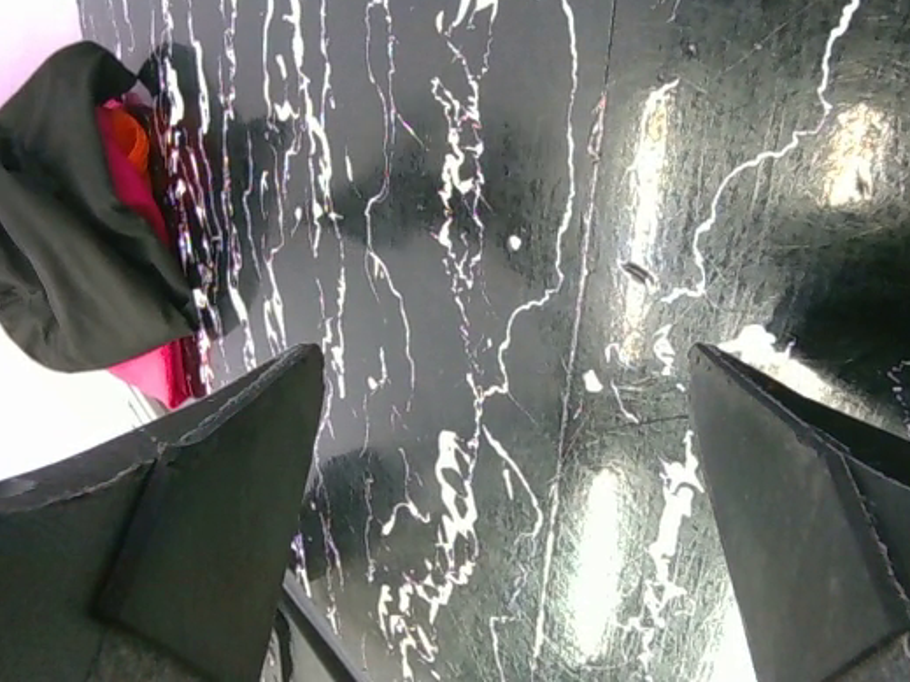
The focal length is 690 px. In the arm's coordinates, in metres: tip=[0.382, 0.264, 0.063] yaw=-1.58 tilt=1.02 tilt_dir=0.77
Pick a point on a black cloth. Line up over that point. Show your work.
Black cloth: pixel (39, 235)
Going straight down, the gripper lands at: (645, 313)
Gap right in the picture ≈ -0.445 m
Gap up in the picture ≈ -0.023 m, after correcting for the viewing angle (in raw pixels, the point is above the landing spot)
Picture right, in the arm's axes = (cos(yaw), sin(yaw)) = (cos(-1.58), sin(-1.58)) = (-0.009, -1.000)
Picture up, in the arm's axes = (-sin(yaw), cos(yaw)) = (1.000, -0.009)
Move = gap right × picture right + gap up × picture up = -0.445 × (-0.009, -1.000) + (-0.023) × (1.000, -0.009) = (-0.019, 0.445) m
Goal = tip + move = (0.382, 0.264) + (-0.019, 0.445) = (0.363, 0.709) m
Distance to move = √((-0.019)² + 0.445²) = 0.445 m
Lined up before the move (within 0.02 m)? 0.445 ≥ 0.02, so no
